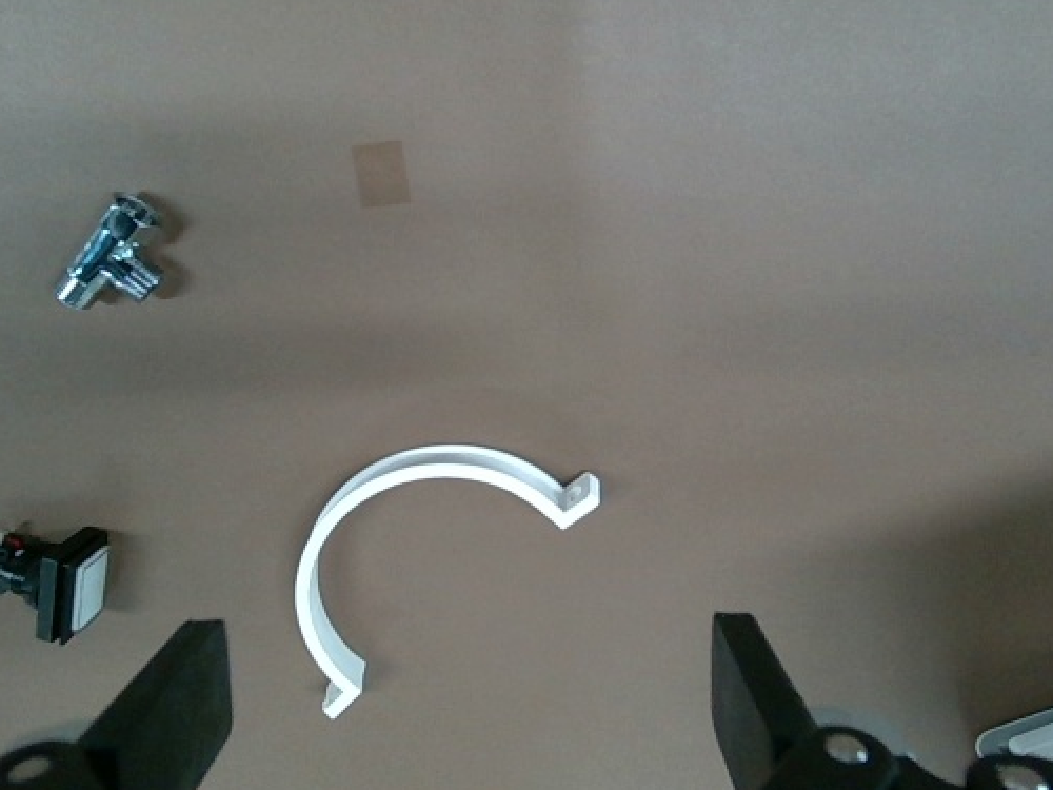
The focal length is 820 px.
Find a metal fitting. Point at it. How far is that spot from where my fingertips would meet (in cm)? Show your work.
Where the fingertips would meet: at (475, 631), depth ≈ 16.4 cm
Metal fitting: at (110, 251), depth ≈ 37.7 cm
Ahead = object depth - fingertip depth = 37.7 - 16.4 = 21.3 cm
Right of the fingertips ≈ -18.3 cm
Down from the fingertips ≈ -9.5 cm
Straight-line distance = √(ahead² + right² + down²) = √(21.3² + (-18.3)² + (-9.5)²) = 29.6 cm
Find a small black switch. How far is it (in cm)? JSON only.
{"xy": [53, 578], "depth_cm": 40.5}
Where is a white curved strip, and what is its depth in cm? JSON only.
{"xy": [348, 500], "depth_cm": 41.7}
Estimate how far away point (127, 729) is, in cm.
11.4
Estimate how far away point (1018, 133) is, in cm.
40.0
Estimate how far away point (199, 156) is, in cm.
38.0
